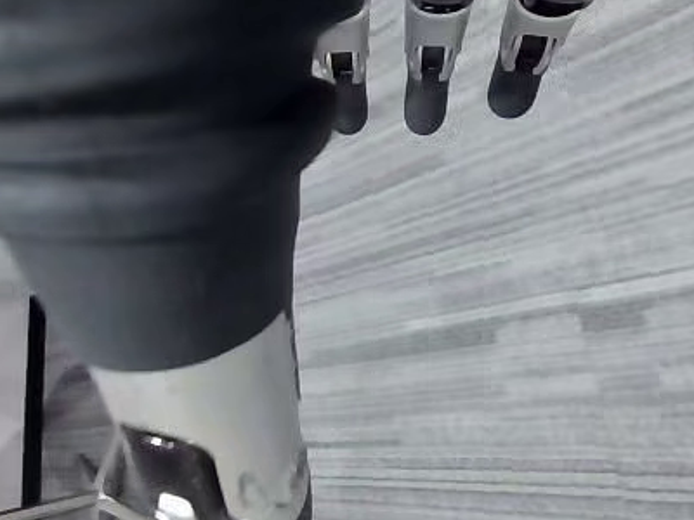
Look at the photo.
How much distance separates the camera from the point at (687, 375)? Use a full sentence.
The estimated depth of the point at (687, 375) from the camera is 54.6 cm.
please estimate depth for the point at (363, 278)
Use a full sentence.
The point at (363, 278) appears at a camera distance of 85.8 cm.
What's the depth to the point at (431, 101)? Use a full sentence.
From the lens, the point at (431, 101) is about 17.1 cm away.
The point at (380, 224) or the point at (255, 505), which one's closer? Use a full sentence.
Between the point at (255, 505) and the point at (380, 224), the one that comes first in depth is the point at (255, 505).
What depth would a depth sensor at the camera report for the point at (344, 333)? Use a full sentence.
Looking through the camera, the point at (344, 333) is about 88.0 cm away.
